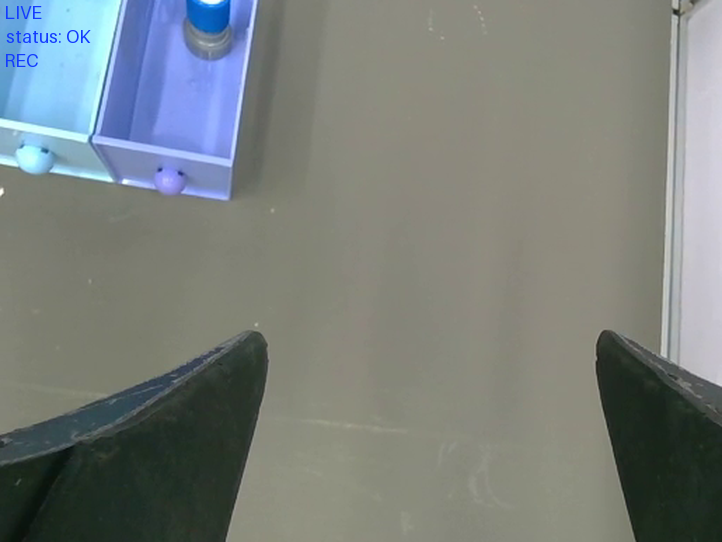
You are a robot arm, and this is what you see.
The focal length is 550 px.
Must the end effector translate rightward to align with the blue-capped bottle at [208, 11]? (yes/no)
No
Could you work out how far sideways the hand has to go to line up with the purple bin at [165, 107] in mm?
Probably 195 mm to the left.
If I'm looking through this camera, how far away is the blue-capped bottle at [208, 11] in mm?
Depth: 353 mm.
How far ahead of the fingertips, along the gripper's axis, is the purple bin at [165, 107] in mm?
About 258 mm.
